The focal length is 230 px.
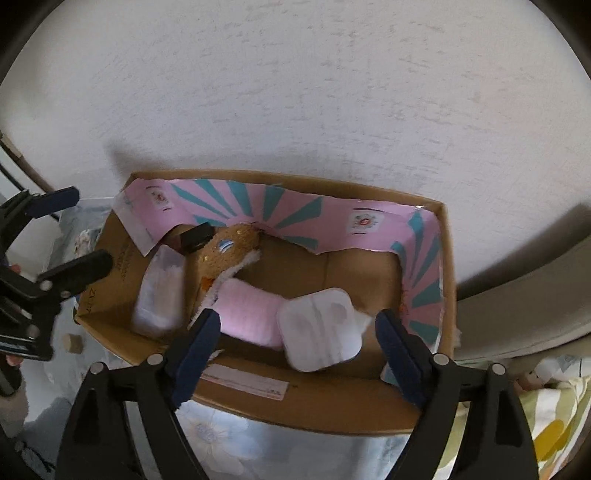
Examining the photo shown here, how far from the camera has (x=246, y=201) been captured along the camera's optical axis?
19.0 cm

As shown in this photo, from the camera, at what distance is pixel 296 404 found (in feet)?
0.393

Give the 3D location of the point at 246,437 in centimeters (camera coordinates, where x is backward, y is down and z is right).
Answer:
(-17.4, 19.9, -5.0)

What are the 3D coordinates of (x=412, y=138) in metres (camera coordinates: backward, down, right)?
(-0.126, -0.075, 0.080)

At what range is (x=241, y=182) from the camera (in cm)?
17.4

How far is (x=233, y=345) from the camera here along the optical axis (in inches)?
7.78

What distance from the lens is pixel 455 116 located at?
0.325 feet

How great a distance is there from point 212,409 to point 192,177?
23.8cm

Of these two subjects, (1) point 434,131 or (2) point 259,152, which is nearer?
(1) point 434,131

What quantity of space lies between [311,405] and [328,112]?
188 mm

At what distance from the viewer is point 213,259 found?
8.04 inches

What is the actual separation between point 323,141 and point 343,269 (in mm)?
121

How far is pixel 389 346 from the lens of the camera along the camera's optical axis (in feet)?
0.295

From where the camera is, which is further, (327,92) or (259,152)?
(259,152)

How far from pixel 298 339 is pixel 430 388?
119 mm

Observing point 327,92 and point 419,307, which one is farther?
point 419,307

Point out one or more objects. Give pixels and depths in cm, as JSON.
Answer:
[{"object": "box", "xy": [332, 406], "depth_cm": 12.0}]

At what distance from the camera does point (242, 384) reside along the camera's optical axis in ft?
0.446
